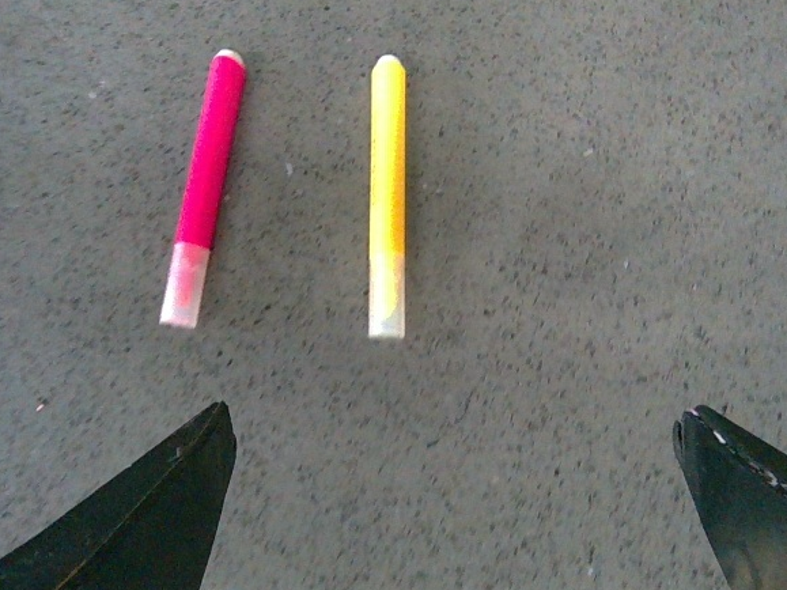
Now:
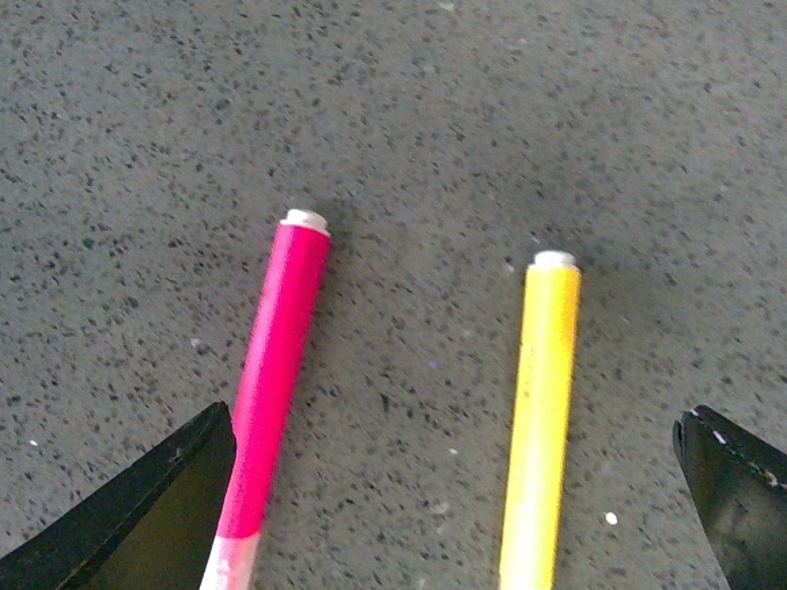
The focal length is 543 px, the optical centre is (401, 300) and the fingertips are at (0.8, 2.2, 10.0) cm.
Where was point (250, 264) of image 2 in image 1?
[197, 94]
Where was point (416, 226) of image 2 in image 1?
[302, 61]
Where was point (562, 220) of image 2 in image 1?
[395, 48]
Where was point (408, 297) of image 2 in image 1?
[298, 104]
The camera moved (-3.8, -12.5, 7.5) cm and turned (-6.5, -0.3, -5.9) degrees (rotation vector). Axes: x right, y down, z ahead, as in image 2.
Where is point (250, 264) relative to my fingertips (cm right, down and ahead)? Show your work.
Same point in image 1: (197, 94)
Lens distortion: small
Corrected for the turn = (197, 94) rotated by (6.5, 0.3, 5.9) degrees = (216, -1)
Parallax in y = -1 - 264 = -265 px
Pixels from centre = -1 - 300 = -301 px
Depth = (focal length * move down - pixels from centre * move ahead) / parallax = (543 * (-12.5) - (-301) * 7.5) / (-265) = (-6787.5 - (-2257.5)) / (-265) = -4530 / (-265) = 17.1 cm
Right of the camera = (x - centre x) * depth / focal length = (250 - 401) * 17.1 / 543 = -4.8 cm
Down from the camera = (y - centre y) * depth / focal length = (264 - 300) * 17.1 / 543 = -1.1 cm
Offset = (right, down, depth) - fingertips = (-4.8, -1.1, 17.1) - (0.8, 2.2, 10.0) = (-5.6, -3.3, 7.1) cm
Would the fingertips close on that exact spot? no
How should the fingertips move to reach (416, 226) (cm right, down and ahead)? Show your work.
Same point in image 1: (302, 61)
Lens distortion: small
Corrected for the turn = (302, 61) rotated by (6.5, 0.3, 5.9) degrees = (329, -26)
Parallax in y = -26 - 226 = -252 px
Pixels from centre = -26 - 300 = -326 px
Depth = (focal length * move down - pixels from centre * move ahead) / parallax = (543 * (-12.5) - (-326) * 7.5) / (-252) = (-6787.5 - (-2445)) / (-252) = -4342.5 / (-252) = 17.2 cm
Right of the camera = (x - centre x) * depth / focal length = (416 - 401) * 17.2 / 543 = 0.5 cm
Down from the camera = (y - centre y) * depth / focal length = (226 - 300) * 17.2 / 543 = -2.3 cm
Offset = (right, down, depth) - fingertips = (0.5, -2.3, 17.2) - (0.8, 2.2, 10.0) = (-0.3, -4.5, 7.2) cm
Would the fingertips close on that exact spot? no
